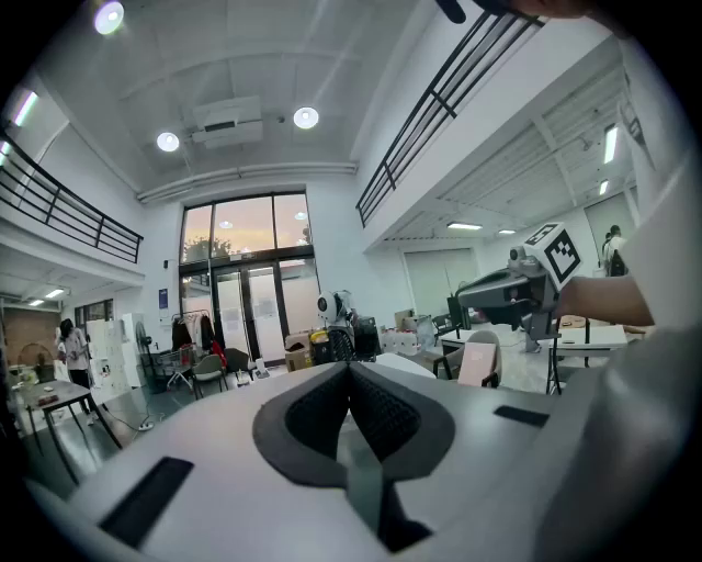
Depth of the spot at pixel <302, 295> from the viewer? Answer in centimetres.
386.7 centimetres
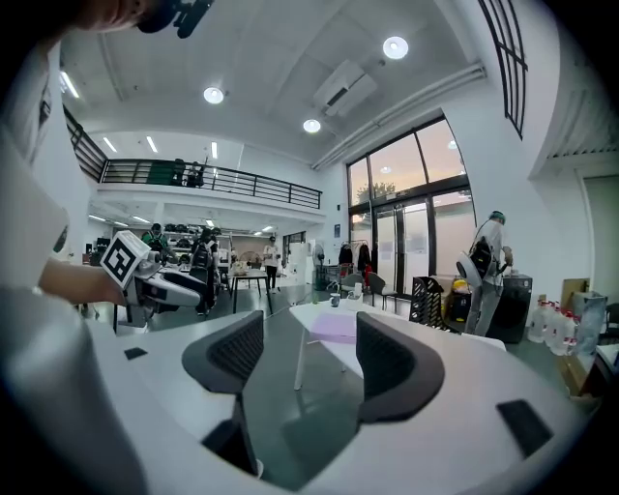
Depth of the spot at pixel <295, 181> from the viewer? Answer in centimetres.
522.1 centimetres
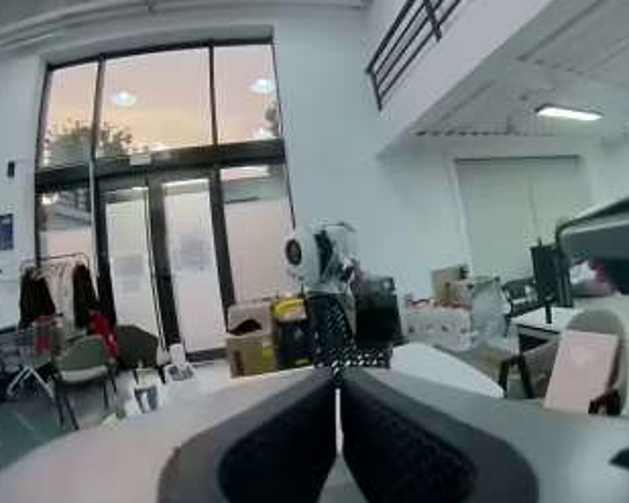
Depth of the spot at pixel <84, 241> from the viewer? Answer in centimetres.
349.4 centimetres
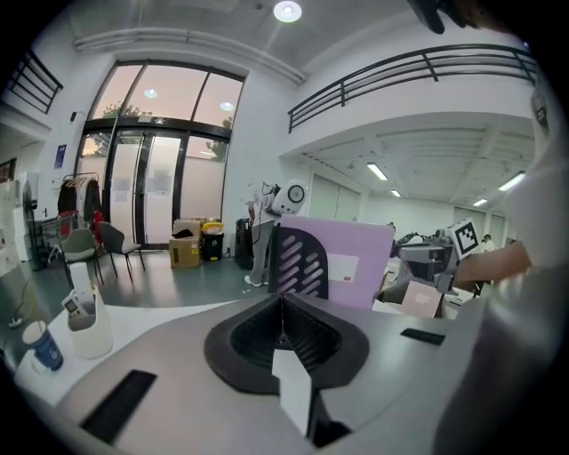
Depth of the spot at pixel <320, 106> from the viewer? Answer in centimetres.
219.6 centimetres
